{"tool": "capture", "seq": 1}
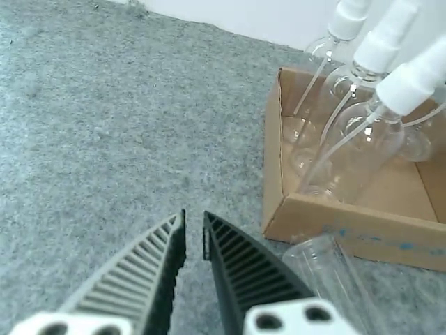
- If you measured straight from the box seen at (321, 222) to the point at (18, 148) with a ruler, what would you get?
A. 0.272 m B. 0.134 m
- A.
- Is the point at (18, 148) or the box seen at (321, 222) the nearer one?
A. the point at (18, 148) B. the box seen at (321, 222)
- B.
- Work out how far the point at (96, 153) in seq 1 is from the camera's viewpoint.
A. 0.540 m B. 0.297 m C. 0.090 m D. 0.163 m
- B.
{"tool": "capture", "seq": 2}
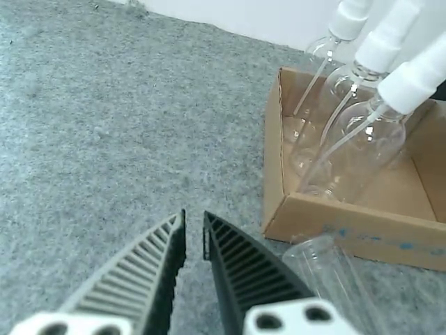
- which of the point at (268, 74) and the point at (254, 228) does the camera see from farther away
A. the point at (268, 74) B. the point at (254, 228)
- A.
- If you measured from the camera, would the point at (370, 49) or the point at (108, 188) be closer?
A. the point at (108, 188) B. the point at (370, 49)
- B.
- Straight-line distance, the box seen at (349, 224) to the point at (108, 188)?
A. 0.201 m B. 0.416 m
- A.
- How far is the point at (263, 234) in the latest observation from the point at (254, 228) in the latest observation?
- 0.011 m.
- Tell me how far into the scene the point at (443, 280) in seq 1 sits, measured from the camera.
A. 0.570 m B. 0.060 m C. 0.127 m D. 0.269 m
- D.
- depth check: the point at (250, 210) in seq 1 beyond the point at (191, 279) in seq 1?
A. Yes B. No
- A.
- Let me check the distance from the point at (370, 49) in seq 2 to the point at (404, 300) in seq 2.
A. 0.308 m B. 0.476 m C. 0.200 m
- C.
